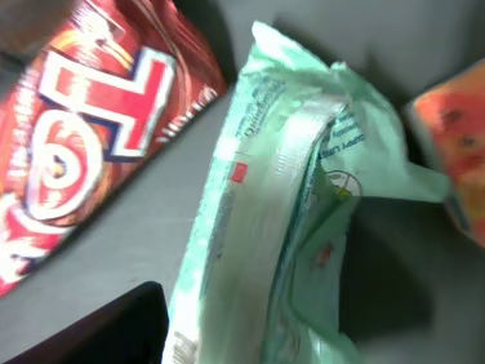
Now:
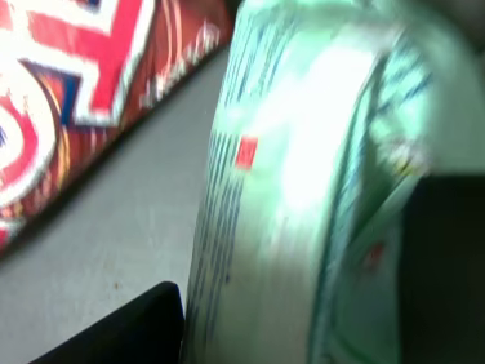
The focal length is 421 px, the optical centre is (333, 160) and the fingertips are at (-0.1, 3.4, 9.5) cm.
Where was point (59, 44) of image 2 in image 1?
[108, 103]
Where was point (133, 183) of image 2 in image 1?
[150, 200]
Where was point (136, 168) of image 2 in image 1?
[152, 189]
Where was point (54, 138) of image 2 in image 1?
[101, 167]
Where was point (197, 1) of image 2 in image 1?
[201, 72]
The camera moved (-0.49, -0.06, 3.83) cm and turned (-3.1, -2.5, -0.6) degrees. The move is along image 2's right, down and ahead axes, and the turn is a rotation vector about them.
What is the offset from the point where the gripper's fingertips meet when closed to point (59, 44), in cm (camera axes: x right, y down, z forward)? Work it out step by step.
Match in image 1: (108, 103)
Lens distortion: small
Corrected for the turn = (108, 103) rotated by (3.1, 2.5, 0.6) degrees = (130, 79)
Shift in x = 130 − 59 = 71 px
Pixels from centre = 130 − 333 = -203 px
Depth = (focal length × move right − pixels from centre × move ahead) ÷ shift = (421 × (-0.49) − (-203) × 3.83) ÷ 71 = (-206.29 − (-777.49)) ÷ 71 = 571.2 ÷ 71 = 8.0 cm
Right of the camera = (x − centre x) × depth ÷ focal length = (59 − 333) × 8.0 ÷ 421 = -5.2 cm
Down from the camera = (y − centre y) × depth ÷ focal length = (44 − 160) × 8.0 ÷ 421 = -2.2 cm
From the fingertips = (right, down, depth) − fingertips = (-5.2, -2.2, 8.0) − (-0.1, 3.4, 9.5) = (-5.1, -5.6, -1.5) cm
Between the fingers? no
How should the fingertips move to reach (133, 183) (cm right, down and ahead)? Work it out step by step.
Match in image 1: (150, 200)
Lens distortion: small
Corrected for the turn = (150, 200) rotated by (3.1, 2.5, 0.6) degrees = (172, 175)
Shift in x = 172 − 133 = 39 px
Pixels from centre = 172 − 333 = -161 px
Depth = (focal length × move right − pixels from centre × move ahead) ÷ shift = (421 × (-0.49) − (-161) × 3.83) ÷ 39 = (-206.29 − (-616.63)) ÷ 39 = 410.34 ÷ 39 = 10.5 cm
Right of the camera = (x − centre x) × depth ÷ focal length = (133 − 333) × 10.5 ÷ 421 = -5.0 cm
Down from the camera = (y − centre y) × depth ÷ focal length = (183 − 160) × 10.5 ÷ 421 = 0.6 cm
From the fingertips = (right, down, depth) − fingertips = (-5.0, 0.6, 10.5) − (-0.1, 3.4, 9.5) = (-4.9, -2.8, 1.0) cm
Between the fingers? no
